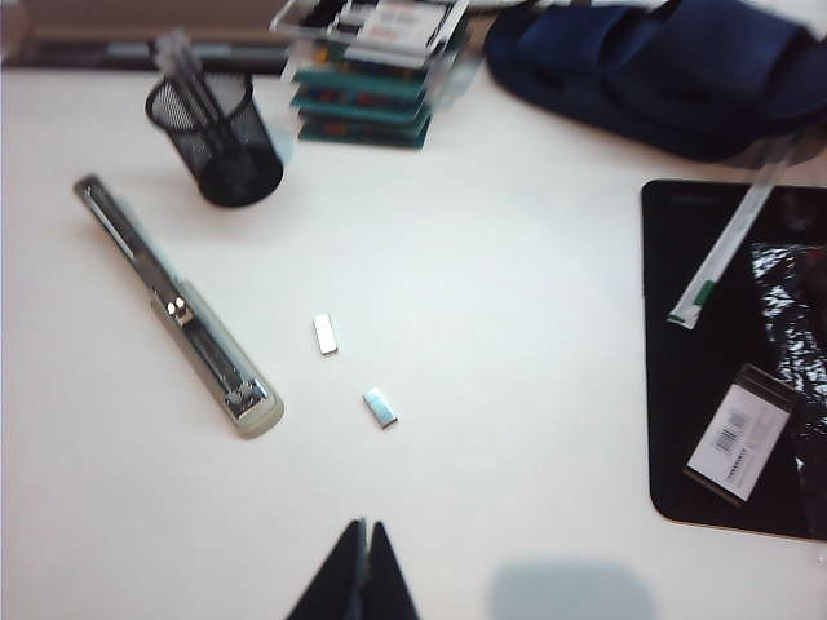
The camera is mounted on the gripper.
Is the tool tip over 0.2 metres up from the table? Yes.
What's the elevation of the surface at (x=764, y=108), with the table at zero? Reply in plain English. It's 0.067 metres up.
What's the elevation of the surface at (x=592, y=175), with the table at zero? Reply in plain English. It's 0.000 metres up.
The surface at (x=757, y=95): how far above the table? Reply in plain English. Its height is 0.076 metres.
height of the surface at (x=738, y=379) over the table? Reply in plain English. Its height is 0.018 metres.
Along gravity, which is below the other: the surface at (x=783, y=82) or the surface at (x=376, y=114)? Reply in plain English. The surface at (x=376, y=114) is lower.
